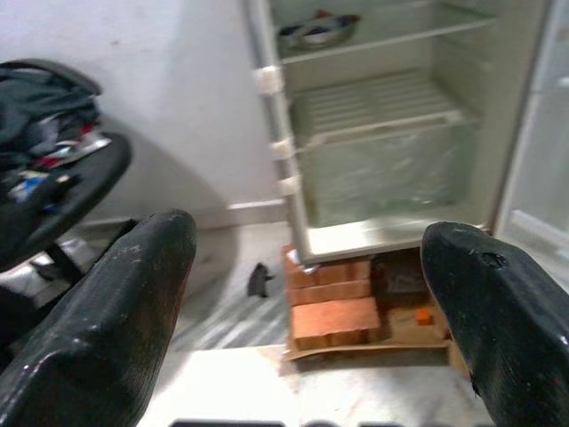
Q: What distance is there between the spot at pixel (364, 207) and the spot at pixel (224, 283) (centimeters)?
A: I get 50.1 cm.
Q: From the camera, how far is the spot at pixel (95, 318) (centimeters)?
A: Around 5.8 cm.
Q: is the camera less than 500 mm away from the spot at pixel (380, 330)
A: No.
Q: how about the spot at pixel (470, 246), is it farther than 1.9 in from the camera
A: Yes.
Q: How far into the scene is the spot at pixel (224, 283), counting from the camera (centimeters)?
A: The camera is 110.3 cm from the spot at pixel (224, 283).
